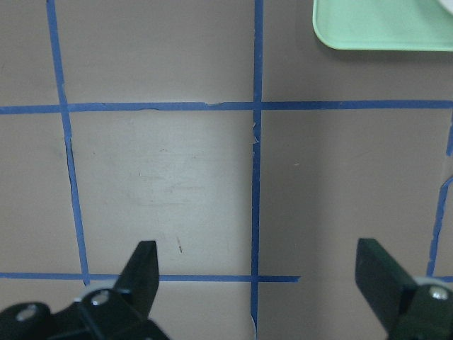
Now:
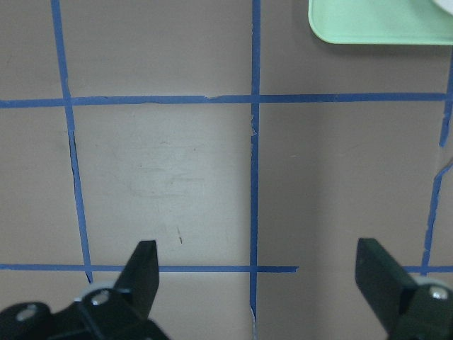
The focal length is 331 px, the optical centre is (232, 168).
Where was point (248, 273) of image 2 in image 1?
[249, 283]
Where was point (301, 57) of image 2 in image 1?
[305, 63]
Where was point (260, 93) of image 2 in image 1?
[262, 99]
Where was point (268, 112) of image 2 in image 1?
[270, 120]
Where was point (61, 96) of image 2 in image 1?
[57, 102]
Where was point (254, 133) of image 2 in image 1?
[256, 141]
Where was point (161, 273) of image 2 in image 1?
[160, 281]
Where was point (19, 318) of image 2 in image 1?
on the gripper
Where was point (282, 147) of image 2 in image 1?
[285, 155]
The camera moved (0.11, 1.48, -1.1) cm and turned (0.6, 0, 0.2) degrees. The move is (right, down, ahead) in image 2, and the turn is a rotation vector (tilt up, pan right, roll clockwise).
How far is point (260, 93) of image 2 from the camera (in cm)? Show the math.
Same point in image 1: (262, 99)
Lens distortion: small
Corrected for the turn = (262, 99) rotated by (-0.6, 0, -0.2) degrees = (262, 103)
Parallax in y = 103 - 93 = 10 px
Pixels from centre = 103 - 168 = -65 px
Depth = (focal length · move down - pixels from centre · move ahead) / parallax = (331 · 1.48 - (-65) · (-1.1)) / 10 = (489.88 - 71.5) / 10 = 418.38 / 10 = 41.8 cm
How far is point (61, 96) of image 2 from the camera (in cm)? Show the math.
Same point in image 1: (57, 102)
Lens distortion: small
Corrected for the turn = (57, 102) rotated by (-0.6, 0, -0.2) degrees = (57, 106)
Parallax in y = 106 - 96 = 10 px
Pixels from centre = 106 - 168 = -62 px
Depth = (focal length · move down - pixels from centre · move ahead) / parallax = (331 · 1.48 - (-62) · (-1.1)) / 10 = (489.88 - 68.2) / 10 = 421.68 / 10 = 42.2 cm
